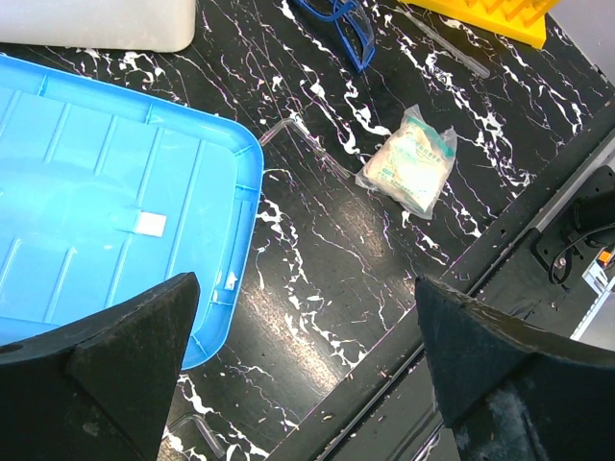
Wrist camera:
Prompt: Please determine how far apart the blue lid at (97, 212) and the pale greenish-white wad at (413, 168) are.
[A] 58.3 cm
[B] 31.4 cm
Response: [B] 31.4 cm

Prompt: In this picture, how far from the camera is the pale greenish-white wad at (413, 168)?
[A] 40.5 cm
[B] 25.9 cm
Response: [A] 40.5 cm

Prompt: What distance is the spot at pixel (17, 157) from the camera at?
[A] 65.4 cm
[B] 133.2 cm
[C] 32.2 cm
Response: [C] 32.2 cm

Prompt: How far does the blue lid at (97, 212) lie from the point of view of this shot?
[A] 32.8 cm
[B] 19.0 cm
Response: [A] 32.8 cm

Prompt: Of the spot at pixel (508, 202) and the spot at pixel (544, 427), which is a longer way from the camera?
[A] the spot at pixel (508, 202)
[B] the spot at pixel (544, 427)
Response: [A] the spot at pixel (508, 202)

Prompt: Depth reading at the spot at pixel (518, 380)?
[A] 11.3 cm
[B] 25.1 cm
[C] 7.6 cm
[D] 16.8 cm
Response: [C] 7.6 cm

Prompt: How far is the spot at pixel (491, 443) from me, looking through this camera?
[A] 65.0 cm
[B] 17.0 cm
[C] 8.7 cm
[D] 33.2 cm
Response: [C] 8.7 cm

